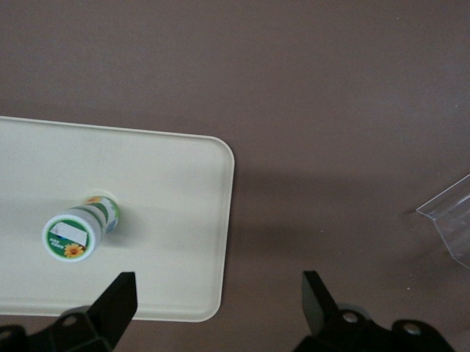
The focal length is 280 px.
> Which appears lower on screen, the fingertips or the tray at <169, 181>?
In the picture, the fingertips appear lower than the tray at <169, 181>.
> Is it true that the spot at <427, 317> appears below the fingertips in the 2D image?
Yes.
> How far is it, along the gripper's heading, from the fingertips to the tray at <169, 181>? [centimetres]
22.7 centimetres.
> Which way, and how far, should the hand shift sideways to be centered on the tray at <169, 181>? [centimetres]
Probably 8.4 centimetres to the left.
